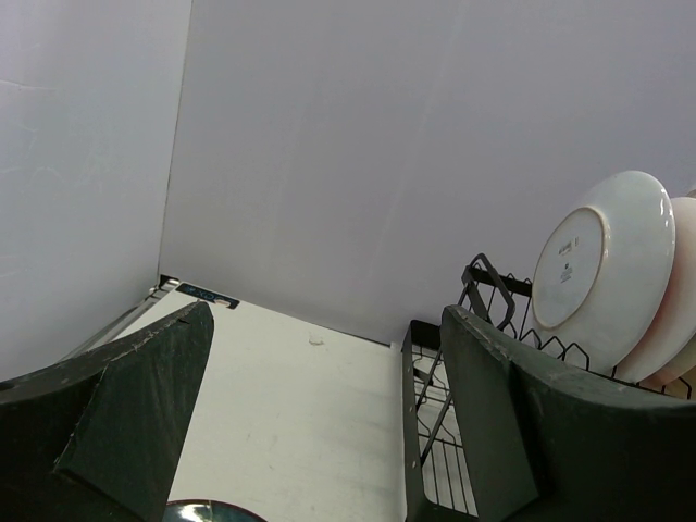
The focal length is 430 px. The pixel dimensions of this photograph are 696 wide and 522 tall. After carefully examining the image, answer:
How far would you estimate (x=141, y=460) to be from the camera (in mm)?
99

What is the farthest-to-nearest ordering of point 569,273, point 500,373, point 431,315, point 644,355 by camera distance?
point 431,315, point 569,273, point 644,355, point 500,373

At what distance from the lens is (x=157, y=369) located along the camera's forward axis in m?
0.11

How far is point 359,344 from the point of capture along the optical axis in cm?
75.7

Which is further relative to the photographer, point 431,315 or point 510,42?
point 431,315

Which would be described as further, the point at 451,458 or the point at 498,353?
the point at 451,458

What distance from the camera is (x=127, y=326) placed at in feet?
2.09

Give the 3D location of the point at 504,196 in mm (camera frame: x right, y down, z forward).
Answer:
(268, -112, 694)

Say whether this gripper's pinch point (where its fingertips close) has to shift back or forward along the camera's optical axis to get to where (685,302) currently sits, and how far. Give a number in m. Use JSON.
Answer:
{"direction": "forward", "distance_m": 0.174}

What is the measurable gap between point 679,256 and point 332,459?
1.341ft

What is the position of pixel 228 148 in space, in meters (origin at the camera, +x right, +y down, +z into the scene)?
(-0.183, -0.192, 0.702)

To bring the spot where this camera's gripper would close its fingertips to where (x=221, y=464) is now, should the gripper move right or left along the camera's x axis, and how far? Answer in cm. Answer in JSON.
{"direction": "left", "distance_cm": 12.4}

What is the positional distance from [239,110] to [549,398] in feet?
2.27

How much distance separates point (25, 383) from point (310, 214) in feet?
2.18

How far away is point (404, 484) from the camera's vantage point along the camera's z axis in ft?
1.66

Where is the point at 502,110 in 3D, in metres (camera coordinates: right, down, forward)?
(0.249, -0.236, 0.646)

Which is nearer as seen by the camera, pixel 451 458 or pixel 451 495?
pixel 451 495

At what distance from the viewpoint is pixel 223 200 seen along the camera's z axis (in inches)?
29.01

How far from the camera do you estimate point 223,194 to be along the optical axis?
28.84 inches

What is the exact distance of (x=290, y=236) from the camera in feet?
2.47

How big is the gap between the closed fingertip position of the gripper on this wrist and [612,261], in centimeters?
31.9

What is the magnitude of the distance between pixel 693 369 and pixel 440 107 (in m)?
0.47

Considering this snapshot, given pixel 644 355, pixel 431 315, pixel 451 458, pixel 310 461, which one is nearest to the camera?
pixel 644 355

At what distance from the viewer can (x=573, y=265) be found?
41.4 cm

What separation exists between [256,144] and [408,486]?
0.54 metres

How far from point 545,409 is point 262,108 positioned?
680 mm

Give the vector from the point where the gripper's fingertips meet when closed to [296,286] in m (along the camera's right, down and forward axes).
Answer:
(-0.074, 0.023, 0.638)
